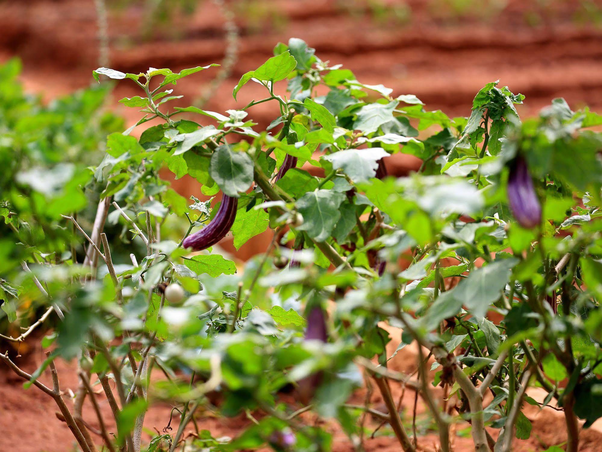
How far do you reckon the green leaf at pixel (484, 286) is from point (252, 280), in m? My estimate is 0.34 m.
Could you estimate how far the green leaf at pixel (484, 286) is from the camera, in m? 1.27 m, roughly.
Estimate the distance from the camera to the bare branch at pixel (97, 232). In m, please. 2.01 m or so.
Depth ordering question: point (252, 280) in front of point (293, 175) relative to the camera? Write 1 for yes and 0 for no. 1
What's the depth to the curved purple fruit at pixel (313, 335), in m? About 1.25 m.
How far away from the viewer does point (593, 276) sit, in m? Around 1.23 m.
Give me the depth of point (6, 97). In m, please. 1.24 m from the camera.
